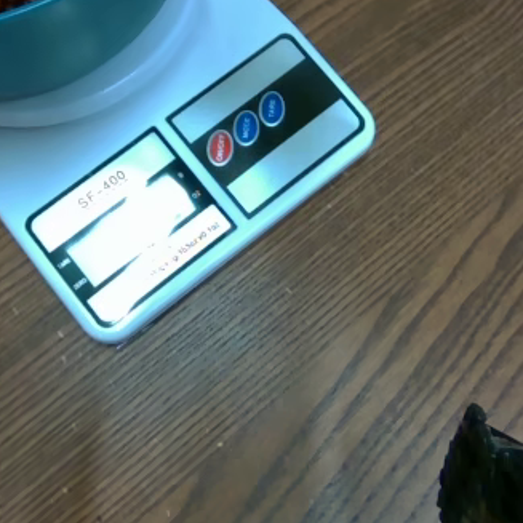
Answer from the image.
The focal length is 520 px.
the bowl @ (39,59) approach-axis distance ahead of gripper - 11.0 cm
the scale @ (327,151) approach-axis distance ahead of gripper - 14.8 cm
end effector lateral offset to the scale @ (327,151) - 5.1 cm to the right
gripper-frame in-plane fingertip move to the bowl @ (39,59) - 5.5 cm to the left / 5.7 cm up
